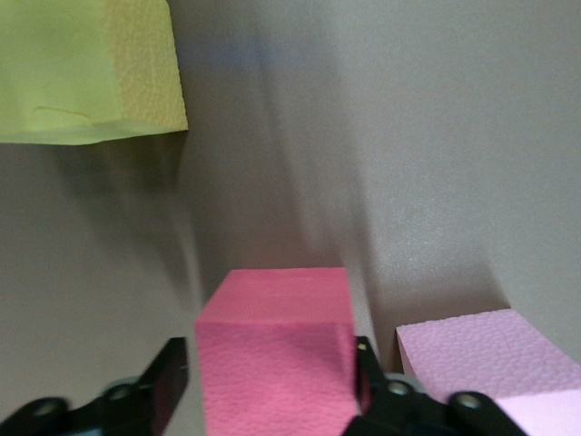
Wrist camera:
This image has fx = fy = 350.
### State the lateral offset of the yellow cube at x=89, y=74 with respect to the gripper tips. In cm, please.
left 5.8

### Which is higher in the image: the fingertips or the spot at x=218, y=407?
the fingertips

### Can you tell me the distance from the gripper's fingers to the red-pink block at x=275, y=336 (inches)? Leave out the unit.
1.6

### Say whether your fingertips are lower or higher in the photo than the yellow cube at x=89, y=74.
lower

